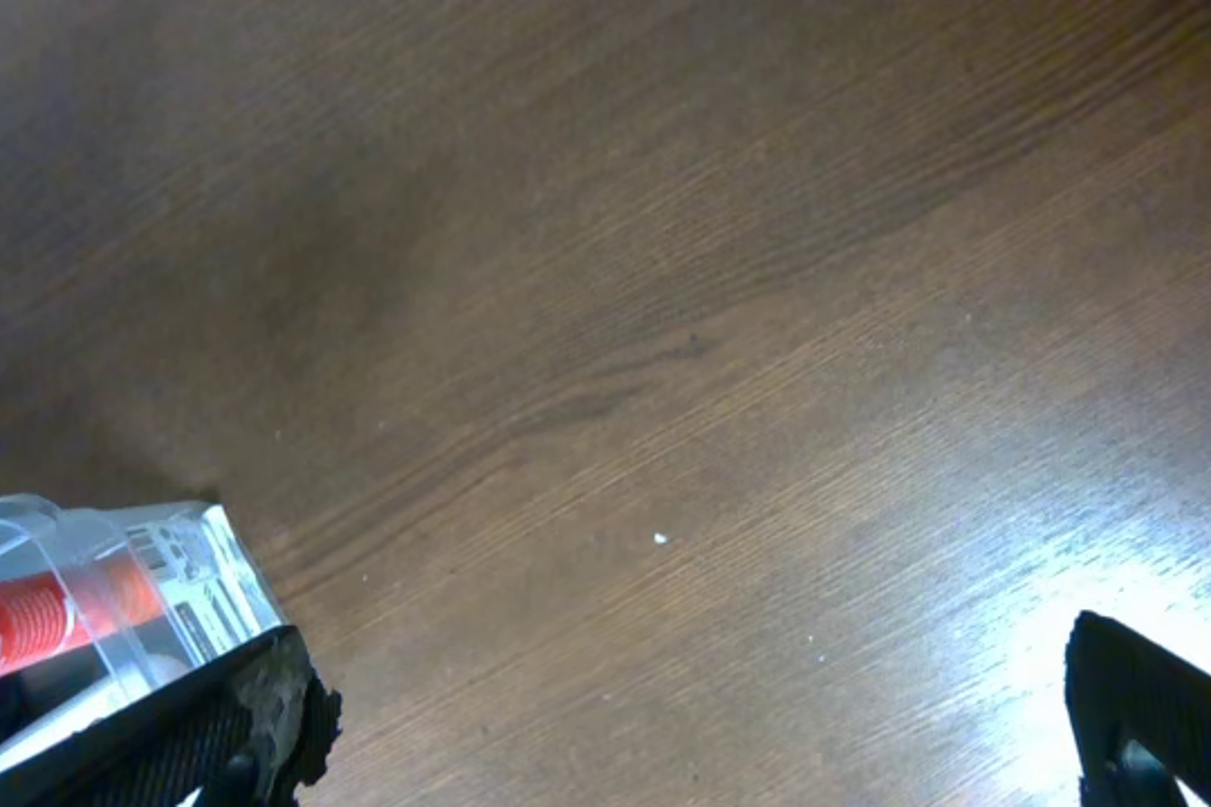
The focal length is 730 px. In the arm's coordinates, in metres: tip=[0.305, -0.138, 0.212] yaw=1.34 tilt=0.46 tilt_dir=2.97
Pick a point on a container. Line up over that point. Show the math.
Container: at (140, 588)
Where the gripper would land: (675, 496)
Offset right in the image ≈ -0.184 m
Offset up in the image ≈ -0.028 m
Image right, in the arm's axes = (cos(yaw), sin(yaw)) = (cos(1.34), sin(1.34)) = (0.229, 0.973)
Image up, in the arm's axes = (-sin(yaw), cos(yaw)) = (-0.973, 0.229)
Move = offset right × image right + offset up × image up = -0.184 × (0.229, 0.973) + (-0.028) × (-0.973, 0.229) = (-0.015, -0.185) m
New position = tip + move = (0.305, -0.138) + (-0.015, -0.185) = (0.290, -0.323) m
Distance to move = √((-0.015)² + (-0.185)²) = 0.186 m
Lined up to begin with (within 0.02 m)? 0.186 ≥ 0.02, so no
